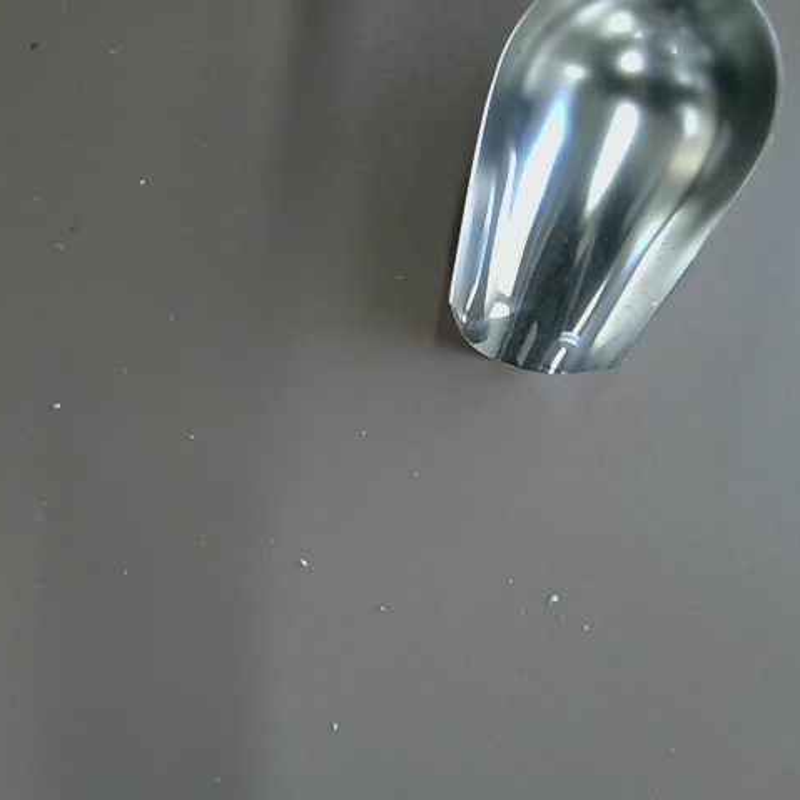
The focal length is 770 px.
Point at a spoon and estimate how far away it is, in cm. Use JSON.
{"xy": [630, 112], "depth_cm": 28.0}
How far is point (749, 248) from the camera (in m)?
0.306
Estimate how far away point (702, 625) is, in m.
0.314
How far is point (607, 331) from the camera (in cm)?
28.6
